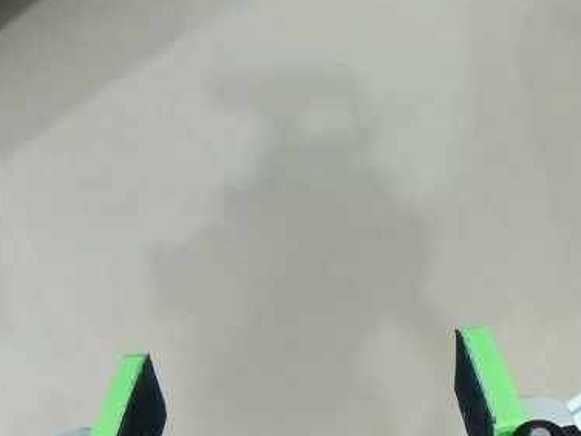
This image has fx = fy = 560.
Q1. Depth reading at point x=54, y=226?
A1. Roughly 12.5in.

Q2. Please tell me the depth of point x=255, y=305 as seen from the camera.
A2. It's roughly 12.8in from the lens.

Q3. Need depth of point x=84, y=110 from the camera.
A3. Estimated at 12.0in.

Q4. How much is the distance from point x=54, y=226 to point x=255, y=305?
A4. Looks like 5.1in.

